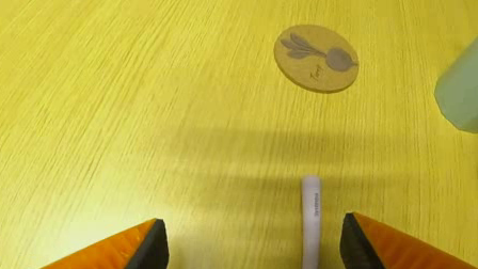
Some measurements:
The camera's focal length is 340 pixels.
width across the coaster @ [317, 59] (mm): 74
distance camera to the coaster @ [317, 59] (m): 0.28
